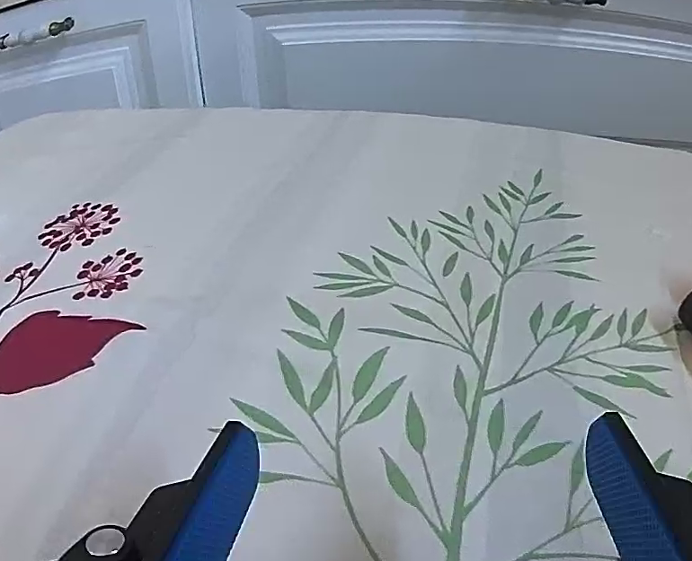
The distance between the lens and the spot at pixel (513, 206) is 0.298 meters.
The distance between the lens and the spot at pixel (484, 0) is 0.526 meters.
The distance between the lens and the spot at pixel (272, 353) is 0.218 meters.
